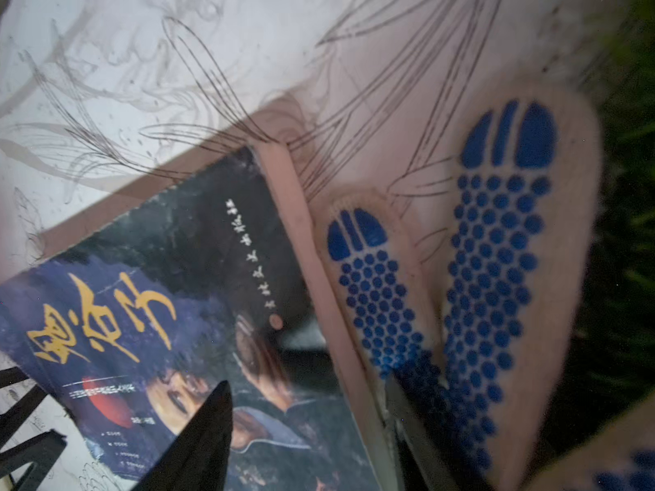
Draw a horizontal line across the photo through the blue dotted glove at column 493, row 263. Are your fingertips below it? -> yes
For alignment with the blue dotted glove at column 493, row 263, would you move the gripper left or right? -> right
